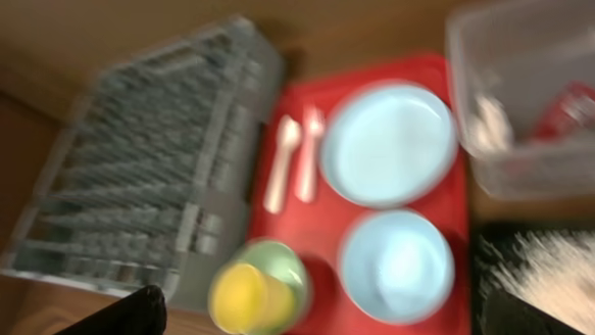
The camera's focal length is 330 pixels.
to line up with the gripper, the red wrapper should go in the frame to the left.
The pale blue plate at (389,150) is the target; the vertical direction the blue bowl at (395,254) needs to travel in the image is up.
In image coordinates, the gripper lies on the following side of the pale blue plate at (389,150): left.
